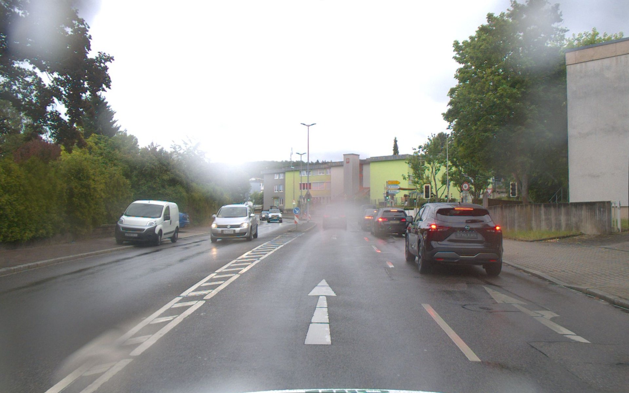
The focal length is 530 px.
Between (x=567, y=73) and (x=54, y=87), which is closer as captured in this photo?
(x=54, y=87)

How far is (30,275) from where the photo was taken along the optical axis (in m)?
12.0

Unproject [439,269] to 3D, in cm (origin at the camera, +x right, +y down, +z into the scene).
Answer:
(258, 156, 1139)

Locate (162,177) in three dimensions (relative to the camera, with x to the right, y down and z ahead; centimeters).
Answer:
(-1043, -103, 3515)

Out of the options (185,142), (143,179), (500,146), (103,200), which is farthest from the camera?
(185,142)

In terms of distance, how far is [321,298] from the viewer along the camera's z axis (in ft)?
27.2

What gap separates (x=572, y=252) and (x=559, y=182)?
29.4m

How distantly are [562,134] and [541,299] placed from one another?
96.7ft

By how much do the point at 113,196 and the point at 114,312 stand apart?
19.5 meters

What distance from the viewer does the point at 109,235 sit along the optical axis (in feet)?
79.4

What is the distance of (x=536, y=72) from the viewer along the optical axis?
107 feet

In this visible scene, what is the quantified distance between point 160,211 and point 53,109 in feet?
18.5

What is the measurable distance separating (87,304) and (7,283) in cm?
390

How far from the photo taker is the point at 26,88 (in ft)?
62.8

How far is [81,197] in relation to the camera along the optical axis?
2087 centimetres

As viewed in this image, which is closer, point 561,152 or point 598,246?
point 598,246

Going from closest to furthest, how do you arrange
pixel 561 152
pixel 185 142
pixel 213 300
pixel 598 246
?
pixel 213 300 < pixel 598 246 < pixel 561 152 < pixel 185 142

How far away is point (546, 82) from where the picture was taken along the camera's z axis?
97.6ft

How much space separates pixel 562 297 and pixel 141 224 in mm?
15939

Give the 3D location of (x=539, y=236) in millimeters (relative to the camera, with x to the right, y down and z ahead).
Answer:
(8667, 1641, 20905)

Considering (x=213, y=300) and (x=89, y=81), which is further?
(x=89, y=81)

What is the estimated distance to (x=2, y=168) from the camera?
53.5 feet

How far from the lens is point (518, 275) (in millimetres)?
11508
